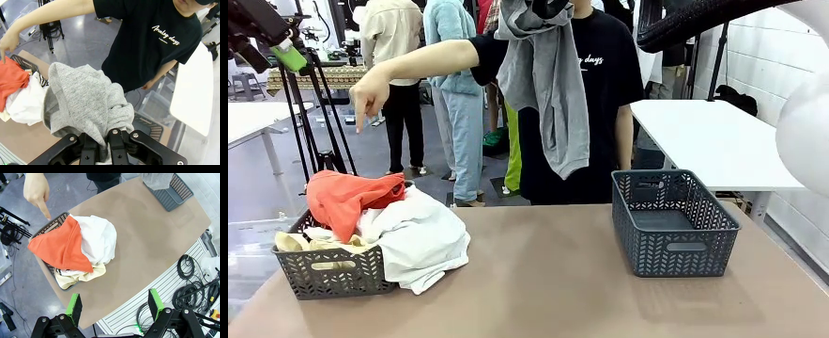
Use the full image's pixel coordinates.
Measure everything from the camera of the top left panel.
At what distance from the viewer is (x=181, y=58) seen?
0.566 metres

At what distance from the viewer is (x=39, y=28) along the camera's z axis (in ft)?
5.602

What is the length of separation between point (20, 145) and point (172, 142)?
2.021 m

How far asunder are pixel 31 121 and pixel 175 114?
3.080 ft

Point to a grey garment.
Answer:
(86,99)

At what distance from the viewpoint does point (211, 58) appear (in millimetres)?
1270

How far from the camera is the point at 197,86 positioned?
1007 millimetres

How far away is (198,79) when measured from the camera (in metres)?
1.041

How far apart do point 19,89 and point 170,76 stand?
219.8 centimetres

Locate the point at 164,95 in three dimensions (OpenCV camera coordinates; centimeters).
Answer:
(88.9, 15.4, 191.7)

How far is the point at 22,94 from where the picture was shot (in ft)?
1.583

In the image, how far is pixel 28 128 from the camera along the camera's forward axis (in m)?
0.569

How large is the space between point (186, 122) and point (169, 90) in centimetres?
123.2

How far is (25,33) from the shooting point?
4.898 ft

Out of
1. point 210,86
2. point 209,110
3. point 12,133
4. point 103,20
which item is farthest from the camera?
point 103,20

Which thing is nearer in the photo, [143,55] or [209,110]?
[143,55]

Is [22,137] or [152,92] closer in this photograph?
[22,137]

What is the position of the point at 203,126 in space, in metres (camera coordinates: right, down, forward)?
(0.868, 0.376, 0.891)
